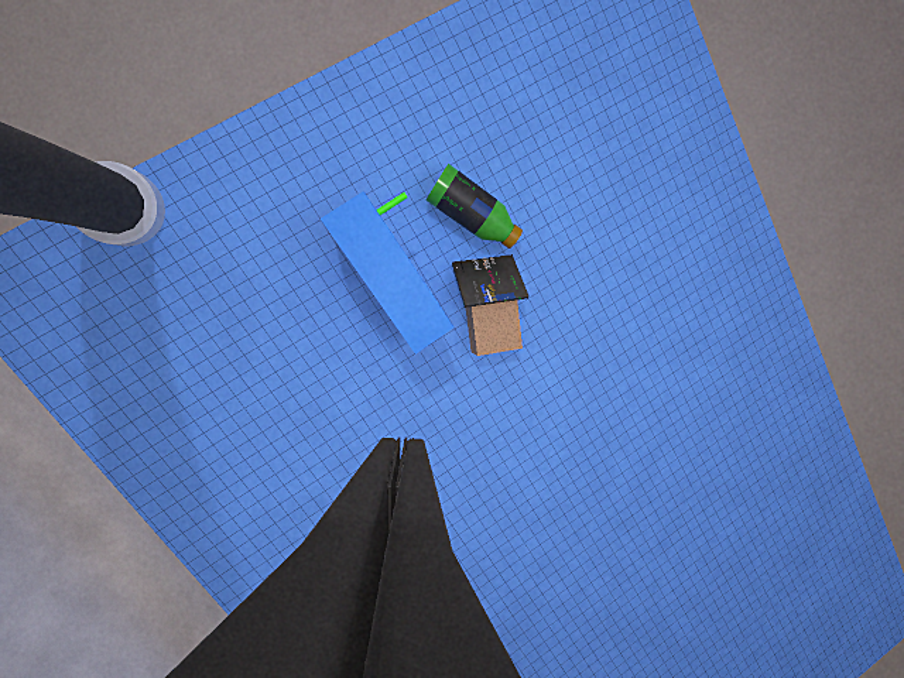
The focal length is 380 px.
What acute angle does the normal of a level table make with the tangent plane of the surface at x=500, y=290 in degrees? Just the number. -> 53
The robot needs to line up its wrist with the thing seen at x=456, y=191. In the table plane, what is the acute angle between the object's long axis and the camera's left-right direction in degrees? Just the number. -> 33
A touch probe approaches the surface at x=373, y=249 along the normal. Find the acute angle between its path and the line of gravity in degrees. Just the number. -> 0
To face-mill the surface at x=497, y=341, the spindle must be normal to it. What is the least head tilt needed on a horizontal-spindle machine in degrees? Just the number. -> 90
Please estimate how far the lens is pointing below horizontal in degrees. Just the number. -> 77
